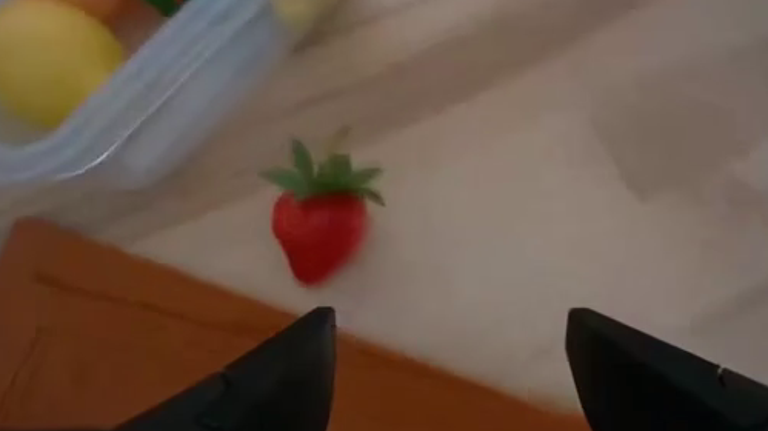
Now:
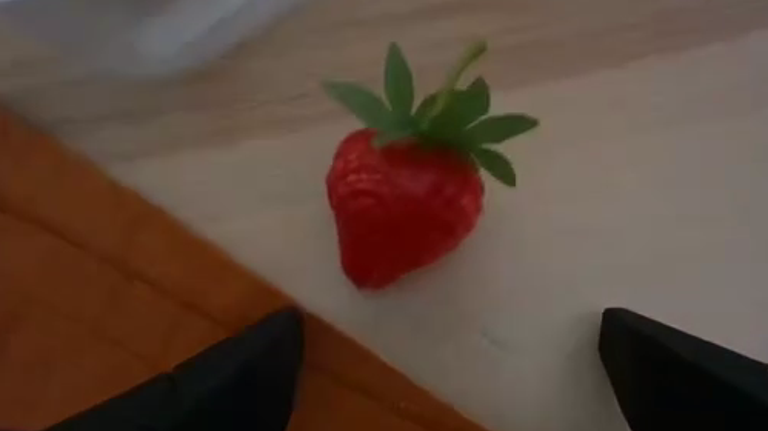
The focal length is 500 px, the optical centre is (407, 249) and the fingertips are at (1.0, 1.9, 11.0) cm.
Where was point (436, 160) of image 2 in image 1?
[333, 201]
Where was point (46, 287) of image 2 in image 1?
[108, 332]
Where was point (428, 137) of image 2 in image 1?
[326, 189]
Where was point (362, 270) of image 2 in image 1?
[306, 275]
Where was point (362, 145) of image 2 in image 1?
[288, 202]
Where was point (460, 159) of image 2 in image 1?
[348, 196]
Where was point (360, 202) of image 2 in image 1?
[295, 236]
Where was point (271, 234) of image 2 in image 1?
[246, 267]
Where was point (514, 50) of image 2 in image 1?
[381, 112]
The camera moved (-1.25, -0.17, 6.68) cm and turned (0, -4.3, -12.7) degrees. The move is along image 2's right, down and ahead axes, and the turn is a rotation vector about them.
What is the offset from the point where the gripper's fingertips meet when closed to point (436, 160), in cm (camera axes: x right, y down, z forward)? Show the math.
Match in image 1: (333, 201)
Lens distortion: small
With the camera's turn undone = (333, 201) rotated by (0, 4.3, 12.7) degrees = (383, 190)
Parallax in x = 383 − 436 = -53 px
Pixels from centre = 383 − 407 = -24 px
Depth = (focal length × move right − pixels from centre × move ahead) / parallax = (500 × (-1.25) − (-24) × 6.68) / (-53) = (-625 − (-160.32)) / (-53) = -464.68 / (-53) = 8.8 cm
Right of the camera = (x − centre x) × depth / focal length = (436 − 407) × 8.8 / 500 = 0.5 cm
Down from the camera = (y − centre y) × depth / focal length = (160 − 249) × 8.8 / 500 = -1.6 cm
Offset = (right, down, depth) − fingertips = (0.5, -1.6, 8.8) − (1.0, 1.9, 11.0) = (-0.5, -3.5, -2.2) cm
Between the fingers? no
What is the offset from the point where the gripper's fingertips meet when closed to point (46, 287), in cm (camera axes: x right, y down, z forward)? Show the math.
Match in image 1: (108, 332)
Lens distortion: small
With the camera's turn undone = (108, 332) rotated by (0, 4.3, 12.7) degrees = (146, 268)
Parallax in x = 146 − 46 = 100 px
Pixels from centre = 146 − 407 = -261 px
Depth = (focal length × move right − pixels from centre × move ahead) / parallax = (500 × (-1.25) − (-261) × 6.68) / 100 = (-625 − (-1743.48)) / 100 = 1118.48 / 100 = 11.2 cm
Right of the camera = (x − centre x) × depth / focal length = (46 − 407) × 11.2 / 500 = -8.1 cm
Down from the camera = (y − centre y) × depth / focal length = (287 − 249) × 11.2 / 500 = 0.9 cm
Offset = (right, down, depth) − fingertips = (-8.1, 0.9, 11.2) − (1.0, 1.9, 11.0) = (-9.1, -1.0, 0.2) cm
Between the fingers? no
